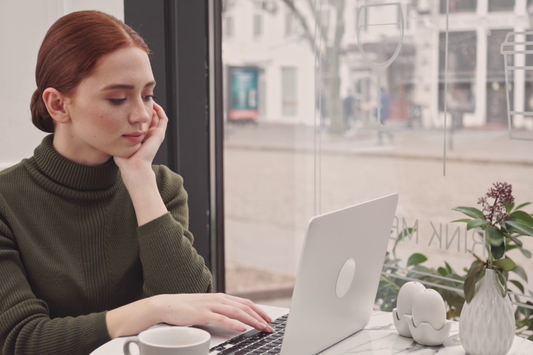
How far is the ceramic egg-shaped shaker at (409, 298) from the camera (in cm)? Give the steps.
Edge pixels: (418, 282), (398, 319)
Actual span ≈ 7.4 cm
Span in the image = √((418 − 398)² + (319 − 282)²) = 42 px
Focal length ≈ 680 px
Depth = focal length × actual span / span in the image = 680 × 7.4 / 42 = 119.8 cm
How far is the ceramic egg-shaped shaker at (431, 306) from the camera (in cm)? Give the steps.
Edge pixels: (433, 289), (434, 329)
Actual span ≈ 6.6 cm
Span in the image = √((434 − 433)² + (329 − 289)²) = 40 px
Depth = focal length × actual span / span in the image = 680 × 6.6 / 40 = 112.2 cm
